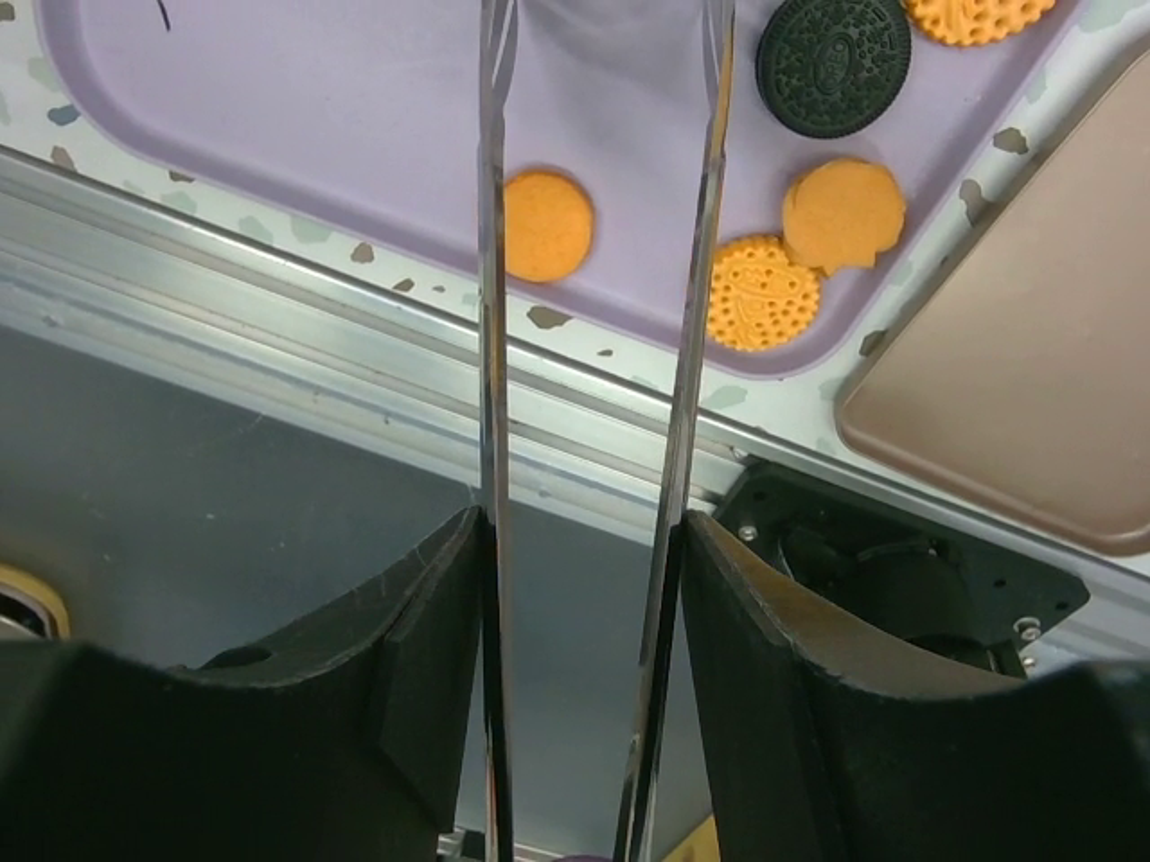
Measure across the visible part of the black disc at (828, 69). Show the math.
Physical size ~ 4.6 cm
Edge pixels: (757, 69), (908, 69)
Size in the image = 908 - 757 = 151 px
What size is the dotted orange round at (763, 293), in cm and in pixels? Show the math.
Physical size ~ 4.1 cm
Edge pixels: (712, 293), (820, 293)
Size in the image = 820 - 712 = 108 px
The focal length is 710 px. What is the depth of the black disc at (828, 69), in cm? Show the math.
Distance = focal length * physical size / size in the image = 710 * 4.6 / 151 = 21.6 cm
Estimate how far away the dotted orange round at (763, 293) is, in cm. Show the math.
Distance = focal length * physical size / size in the image = 710 * 4.1 / 108 = 27.0 cm
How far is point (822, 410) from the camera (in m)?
0.320
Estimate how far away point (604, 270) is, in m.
0.282
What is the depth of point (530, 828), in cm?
63.8
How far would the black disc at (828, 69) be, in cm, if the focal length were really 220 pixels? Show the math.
Distance = focal length * physical size / size in the image = 220 * 4.6 / 151 = 6.7 cm
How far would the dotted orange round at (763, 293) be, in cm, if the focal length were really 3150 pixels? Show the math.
Distance = focal length * physical size / size in the image = 3150 * 4.1 / 108 = 119.6 cm
